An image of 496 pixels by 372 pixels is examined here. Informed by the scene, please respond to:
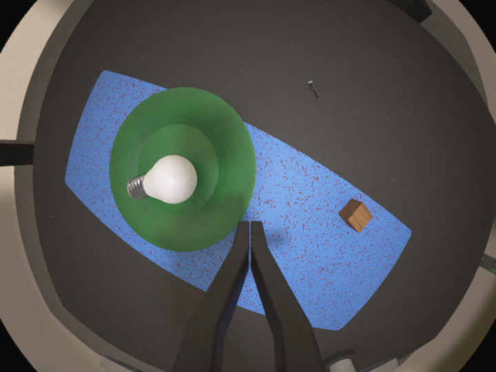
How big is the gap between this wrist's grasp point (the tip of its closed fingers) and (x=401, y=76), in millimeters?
341

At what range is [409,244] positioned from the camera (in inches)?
7.88

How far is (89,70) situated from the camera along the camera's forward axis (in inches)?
7.30

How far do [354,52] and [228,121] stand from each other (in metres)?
0.221

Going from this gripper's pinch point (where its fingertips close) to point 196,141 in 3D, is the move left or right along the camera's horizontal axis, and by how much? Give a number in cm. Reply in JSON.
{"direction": "left", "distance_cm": 6.0}

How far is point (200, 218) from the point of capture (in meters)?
0.196

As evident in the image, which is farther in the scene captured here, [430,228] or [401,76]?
[430,228]

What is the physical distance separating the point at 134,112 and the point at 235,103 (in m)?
0.129

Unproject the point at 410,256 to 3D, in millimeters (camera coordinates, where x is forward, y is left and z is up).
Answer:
(202, -299, -128)

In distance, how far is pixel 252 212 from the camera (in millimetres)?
202

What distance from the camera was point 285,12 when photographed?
169 mm

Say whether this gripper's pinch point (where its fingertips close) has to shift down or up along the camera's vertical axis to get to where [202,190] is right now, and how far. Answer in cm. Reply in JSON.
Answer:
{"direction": "up", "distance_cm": 2.5}

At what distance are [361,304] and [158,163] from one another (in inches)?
14.77

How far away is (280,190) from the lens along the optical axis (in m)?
0.198

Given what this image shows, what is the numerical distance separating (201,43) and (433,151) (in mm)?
421

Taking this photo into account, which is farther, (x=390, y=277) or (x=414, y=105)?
(x=390, y=277)

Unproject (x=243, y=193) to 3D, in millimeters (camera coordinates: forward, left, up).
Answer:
(183, 5, -8)

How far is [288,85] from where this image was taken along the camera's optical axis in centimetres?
18.4

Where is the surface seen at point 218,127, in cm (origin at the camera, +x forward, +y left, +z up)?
(18.2, 3.2, 6.4)

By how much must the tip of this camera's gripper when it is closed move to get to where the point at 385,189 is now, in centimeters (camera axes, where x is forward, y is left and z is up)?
(8.4, -19.2, 2.7)

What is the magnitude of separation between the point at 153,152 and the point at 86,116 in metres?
0.184

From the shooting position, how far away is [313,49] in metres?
0.176

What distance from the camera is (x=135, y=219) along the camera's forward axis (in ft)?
0.632

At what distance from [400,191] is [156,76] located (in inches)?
15.45
